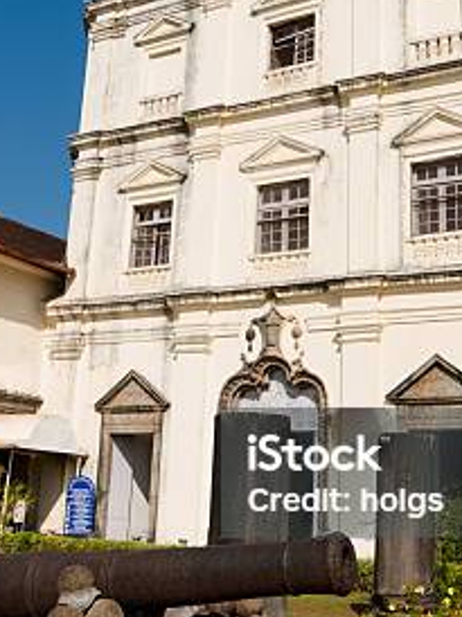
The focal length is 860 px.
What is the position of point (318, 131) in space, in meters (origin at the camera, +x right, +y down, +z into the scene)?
(1.97, -3.96, 19.03)

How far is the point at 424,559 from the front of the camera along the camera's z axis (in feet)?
37.5

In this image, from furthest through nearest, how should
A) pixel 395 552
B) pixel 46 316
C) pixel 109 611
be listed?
pixel 46 316, pixel 395 552, pixel 109 611

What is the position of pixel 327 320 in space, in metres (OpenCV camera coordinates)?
(2.01, 0.24, 17.87)

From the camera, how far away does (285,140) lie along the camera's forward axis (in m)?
19.3

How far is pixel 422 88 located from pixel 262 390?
7.24 m

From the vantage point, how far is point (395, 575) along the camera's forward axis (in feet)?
37.5

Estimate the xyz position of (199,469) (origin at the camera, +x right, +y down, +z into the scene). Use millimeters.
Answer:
(-659, 3426, 18928)

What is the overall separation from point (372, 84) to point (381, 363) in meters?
5.95

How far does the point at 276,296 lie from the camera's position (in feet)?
60.9

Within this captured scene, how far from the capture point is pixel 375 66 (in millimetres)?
18342

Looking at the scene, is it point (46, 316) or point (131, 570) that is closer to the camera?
point (131, 570)

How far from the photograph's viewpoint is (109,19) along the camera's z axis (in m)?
23.4

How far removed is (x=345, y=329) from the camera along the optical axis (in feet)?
56.9

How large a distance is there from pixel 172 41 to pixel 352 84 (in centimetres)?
612

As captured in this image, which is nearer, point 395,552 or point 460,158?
point 395,552

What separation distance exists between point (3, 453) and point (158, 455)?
3566mm

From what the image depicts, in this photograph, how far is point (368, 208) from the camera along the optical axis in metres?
17.7

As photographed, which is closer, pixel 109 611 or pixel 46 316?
pixel 109 611

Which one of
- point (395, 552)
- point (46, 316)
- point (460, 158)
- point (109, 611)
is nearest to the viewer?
point (109, 611)

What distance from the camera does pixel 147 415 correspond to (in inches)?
789

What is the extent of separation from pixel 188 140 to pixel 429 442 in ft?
35.6

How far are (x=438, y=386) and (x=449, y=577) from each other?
4748 millimetres
